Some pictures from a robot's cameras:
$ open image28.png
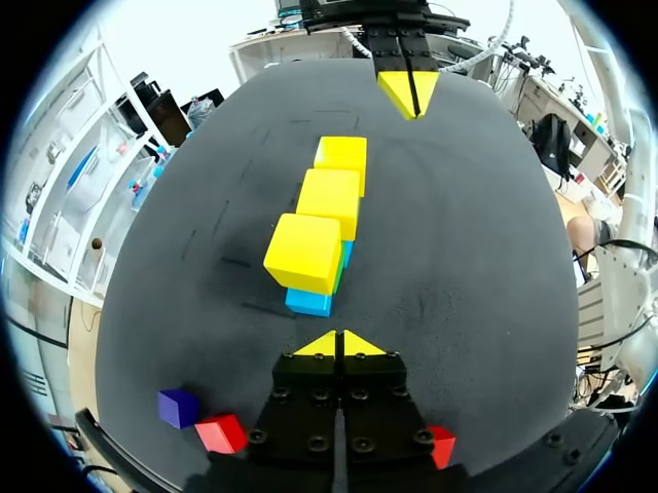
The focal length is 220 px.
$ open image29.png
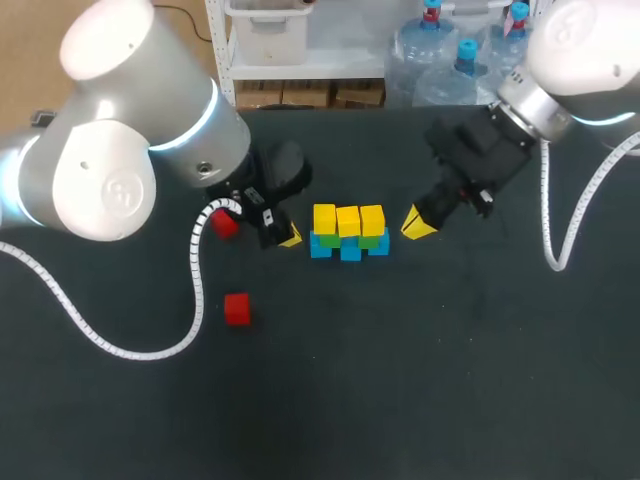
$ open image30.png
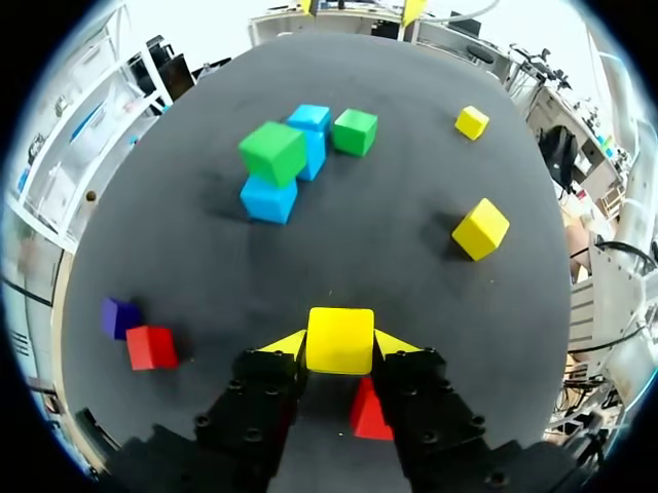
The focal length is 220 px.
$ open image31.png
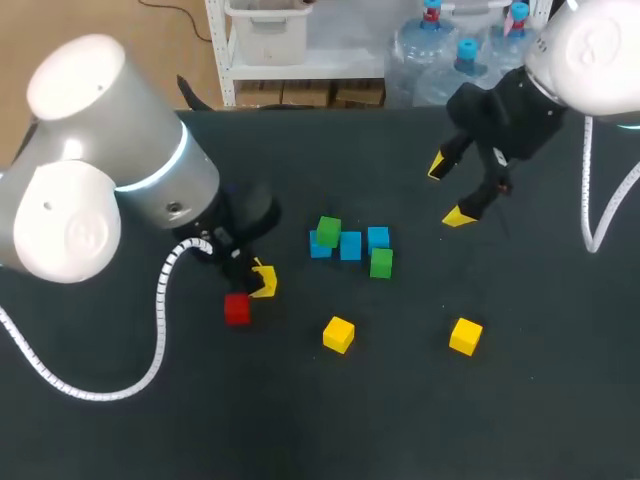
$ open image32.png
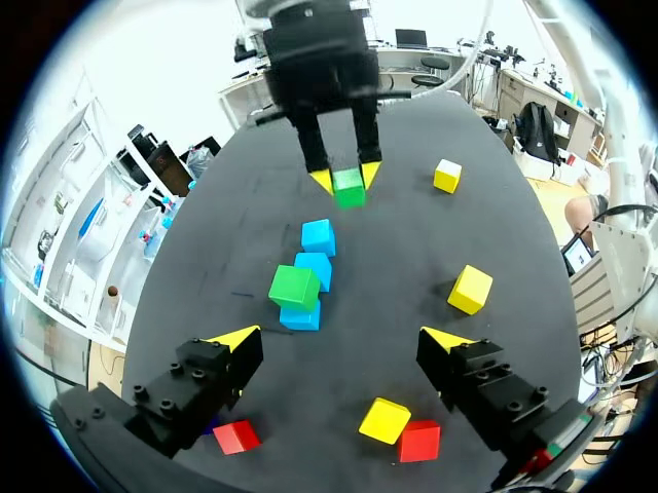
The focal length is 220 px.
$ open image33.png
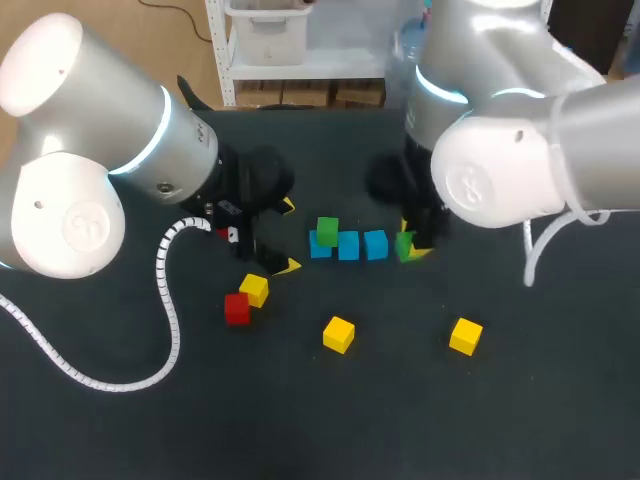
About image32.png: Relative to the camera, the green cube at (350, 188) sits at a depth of two hundred nine millimetres.
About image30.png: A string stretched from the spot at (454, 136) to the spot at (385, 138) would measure ninety-four millimetres.
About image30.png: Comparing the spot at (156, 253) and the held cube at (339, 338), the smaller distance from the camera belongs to the held cube at (339, 338).
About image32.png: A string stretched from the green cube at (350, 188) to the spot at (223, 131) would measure two thousand eight hundred eighty millimetres.
